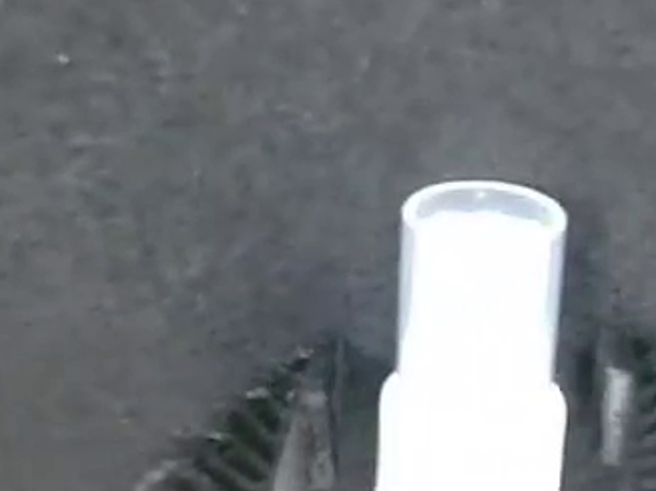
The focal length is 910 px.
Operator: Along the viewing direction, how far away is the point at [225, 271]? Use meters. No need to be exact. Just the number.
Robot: 0.11
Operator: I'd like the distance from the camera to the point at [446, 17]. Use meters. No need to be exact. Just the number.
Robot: 0.10
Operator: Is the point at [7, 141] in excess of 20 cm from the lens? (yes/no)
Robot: No
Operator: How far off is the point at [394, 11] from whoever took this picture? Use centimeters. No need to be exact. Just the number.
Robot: 10
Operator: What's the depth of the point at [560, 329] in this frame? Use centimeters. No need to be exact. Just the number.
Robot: 12
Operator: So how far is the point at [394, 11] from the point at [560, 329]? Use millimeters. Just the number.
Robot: 47
